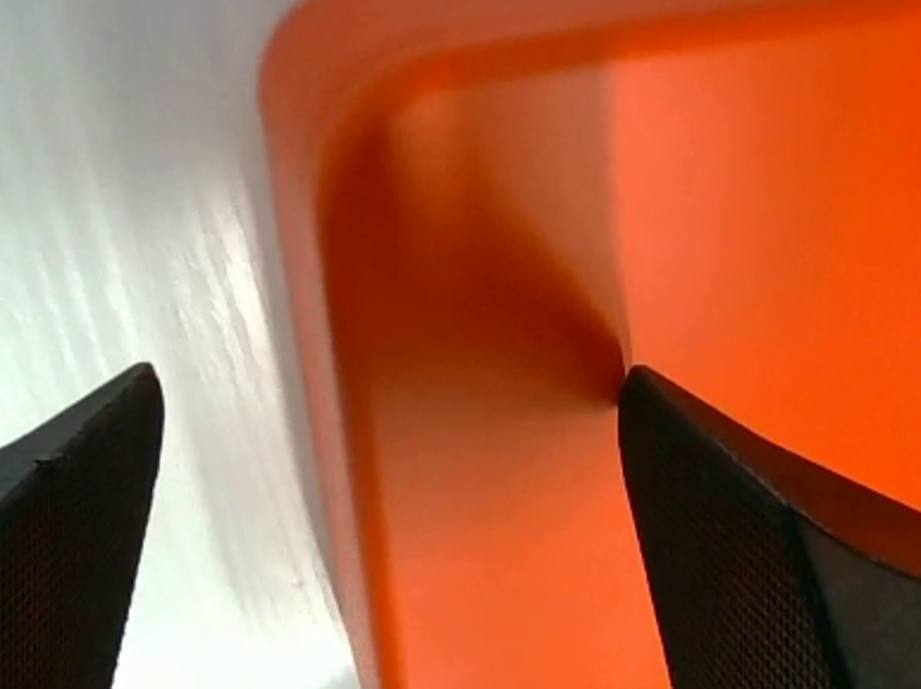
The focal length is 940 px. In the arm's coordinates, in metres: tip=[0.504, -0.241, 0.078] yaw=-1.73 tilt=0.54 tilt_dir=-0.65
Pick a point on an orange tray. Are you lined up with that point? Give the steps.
Orange tray: at (807, 170)
Where the gripper would land: (389, 391)
Gap right in the image ≈ 0.063 m
Gap up in the image ≈ 0.034 m
Image right, in the arm's axes = (cos(yaw), sin(yaw)) = (cos(-1.73), sin(-1.73)) = (-0.159, -0.987)
Image up, in the arm's axes = (-sin(yaw), cos(yaw)) = (0.987, -0.159)
Move = gap right × image right + gap up × image up = 0.063 × (-0.159, -0.987) + 0.034 × (0.987, -0.159) = (0.024, -0.068) m
Target = tip + move = (0.504, -0.241) + (0.024, -0.068) = (0.528, -0.309) m
Length of the move = √(0.024² + (-0.068)²) = 0.072 m
Lined up (within 0.02 m)? 0.072 ≥ 0.02, so no
